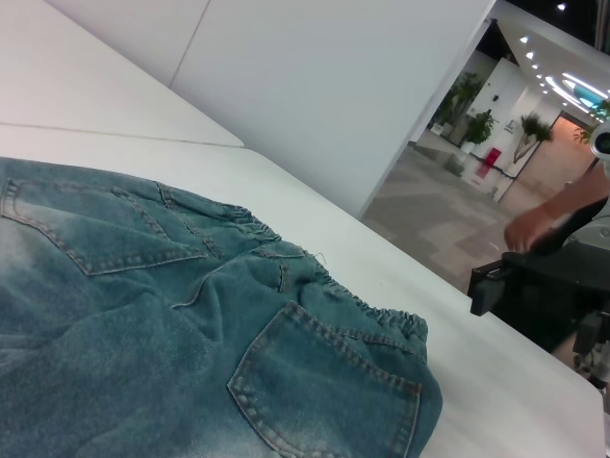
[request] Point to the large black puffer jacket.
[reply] Can't see any large black puffer jacket.
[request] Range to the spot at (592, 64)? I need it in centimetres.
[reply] 569.4 centimetres.
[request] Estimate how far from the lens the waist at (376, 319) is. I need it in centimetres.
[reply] 53.2 centimetres.
